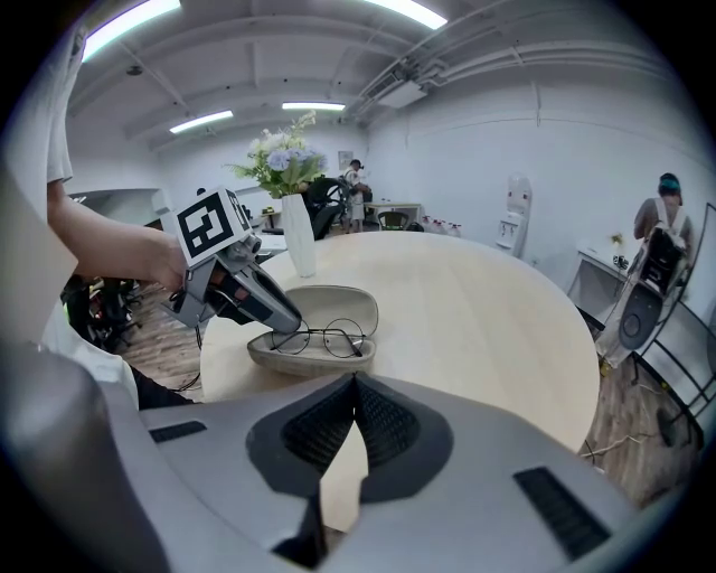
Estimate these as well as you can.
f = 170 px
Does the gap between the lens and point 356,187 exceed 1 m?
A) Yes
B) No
A
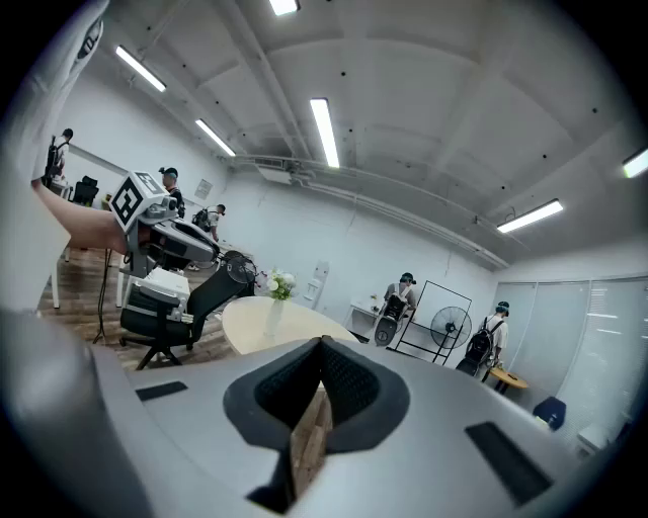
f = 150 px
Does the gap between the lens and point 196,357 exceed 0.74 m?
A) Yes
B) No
A
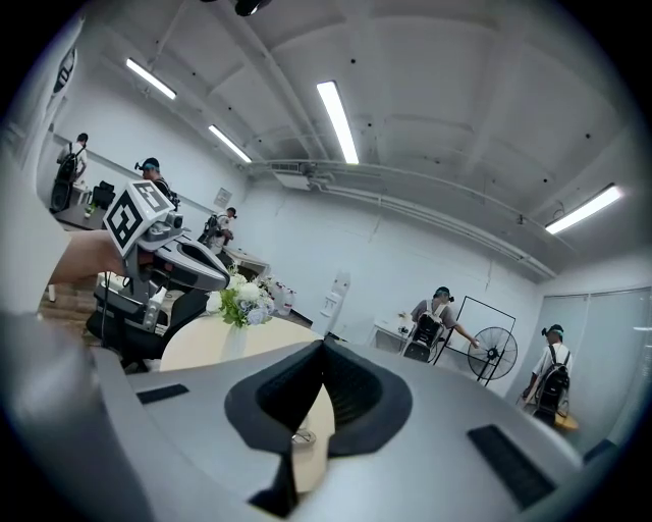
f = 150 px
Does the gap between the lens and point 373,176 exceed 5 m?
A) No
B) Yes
A
